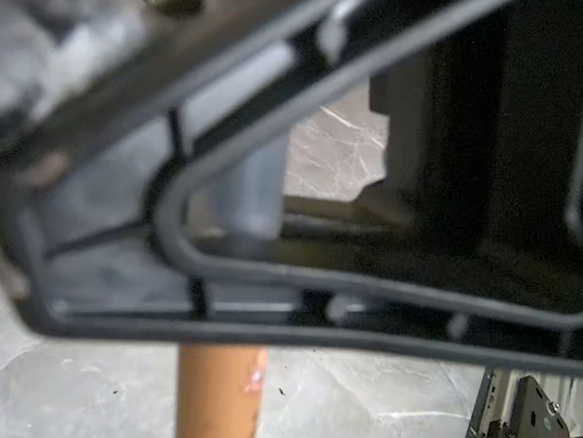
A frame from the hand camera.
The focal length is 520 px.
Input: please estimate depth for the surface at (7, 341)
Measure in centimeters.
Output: 20.8
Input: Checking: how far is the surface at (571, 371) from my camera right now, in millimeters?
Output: 65
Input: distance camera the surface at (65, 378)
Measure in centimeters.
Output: 21.7
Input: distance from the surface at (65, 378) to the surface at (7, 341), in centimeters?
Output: 2.8
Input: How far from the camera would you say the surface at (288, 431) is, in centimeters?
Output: 28.9
